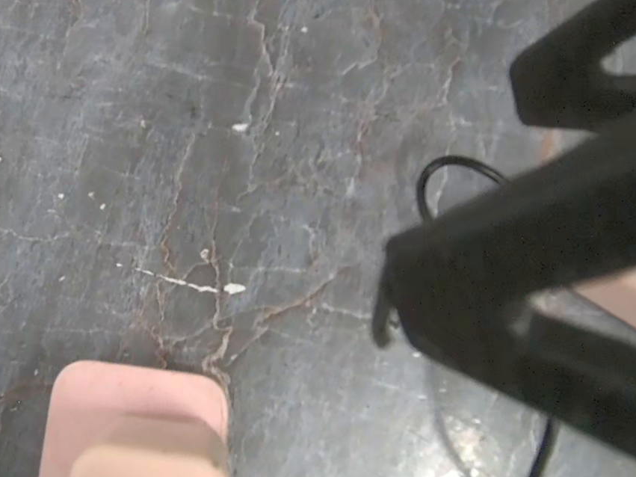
1. please estimate depth for the spot at (371, 79)
I need it in inches.
Roughly 6.9 inches
2. Depth reading at the spot at (397, 219)? I need it in inches.
Roughly 6.6 inches
3. So how much further back is the spot at (107, 316) than the spot at (141, 454), then? I need it in inches.
Roughly 2.8 inches
